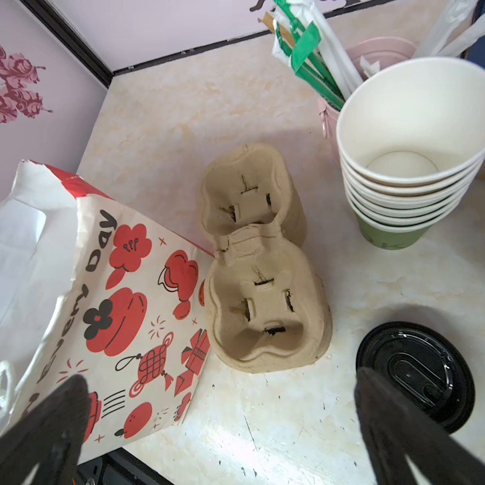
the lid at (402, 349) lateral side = Right.
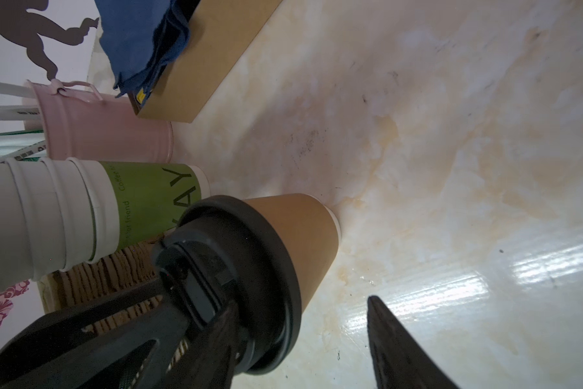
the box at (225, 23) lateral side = Left.
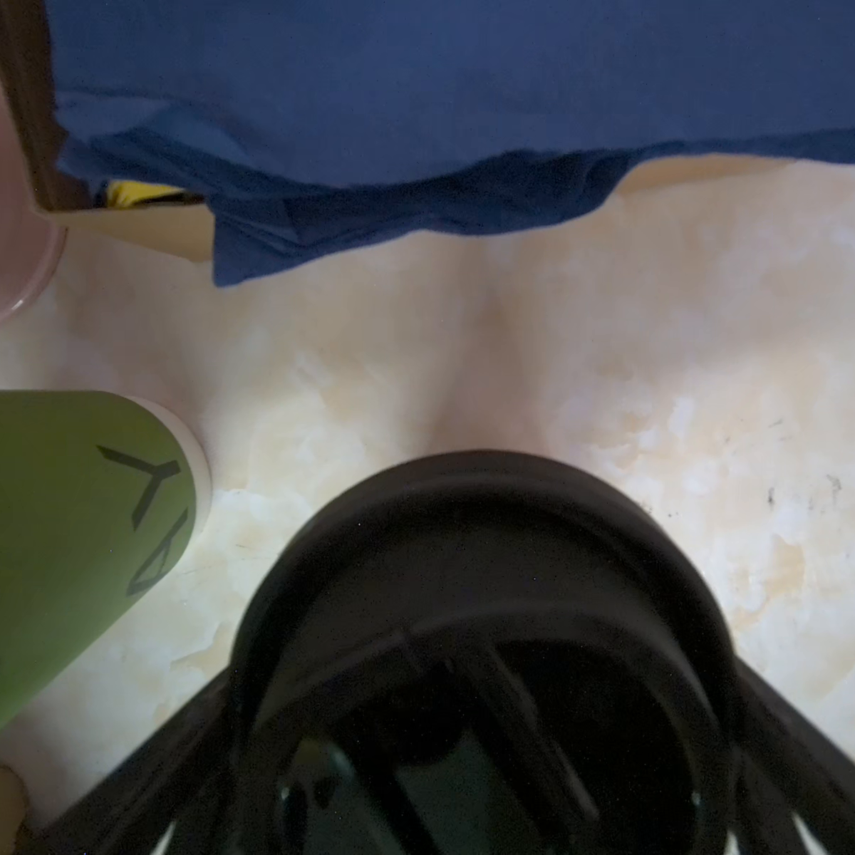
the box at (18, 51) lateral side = Left.
